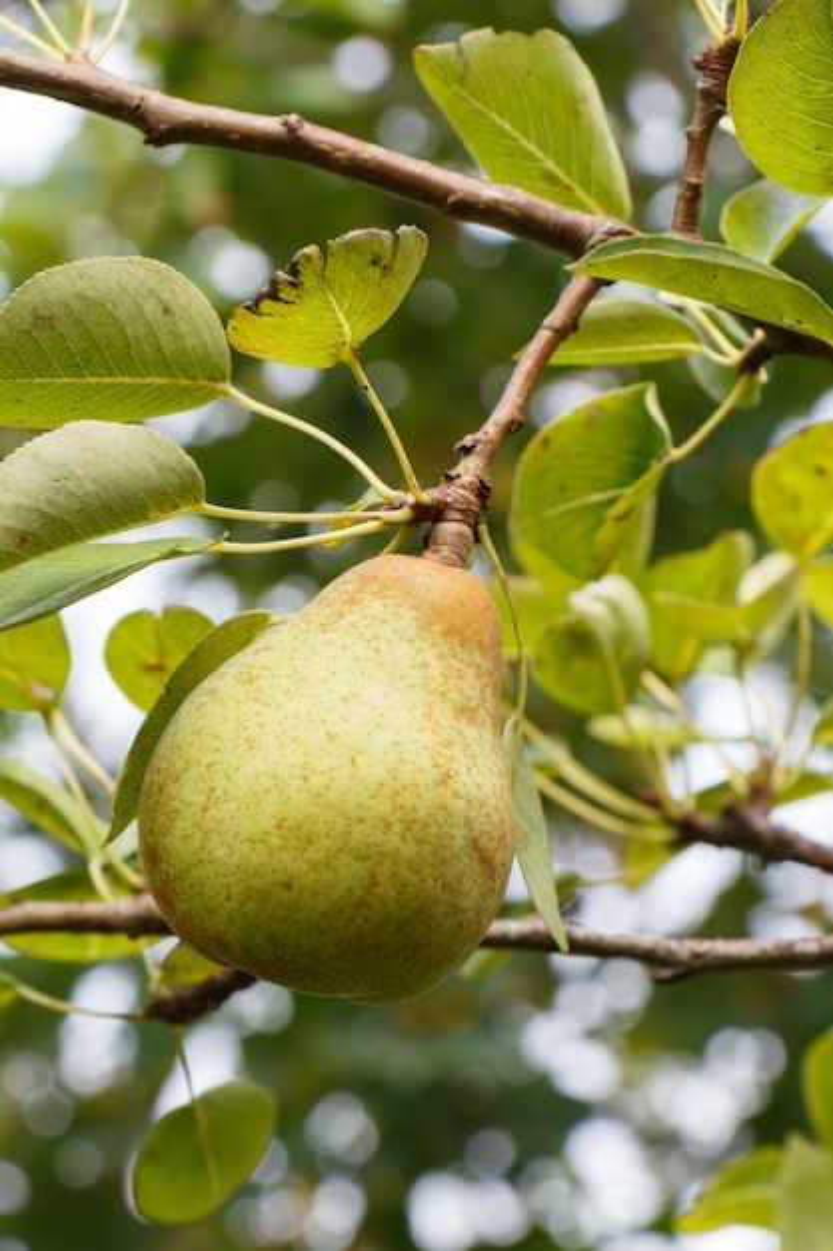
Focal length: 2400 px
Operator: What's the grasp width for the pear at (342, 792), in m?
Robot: approximately 0.079m
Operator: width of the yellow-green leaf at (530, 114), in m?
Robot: approximately 0.035m
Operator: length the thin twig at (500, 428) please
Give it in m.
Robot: approximately 0.062m
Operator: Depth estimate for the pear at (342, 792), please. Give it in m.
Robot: approximately 0.415m
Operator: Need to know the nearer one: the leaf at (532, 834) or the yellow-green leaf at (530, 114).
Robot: the leaf
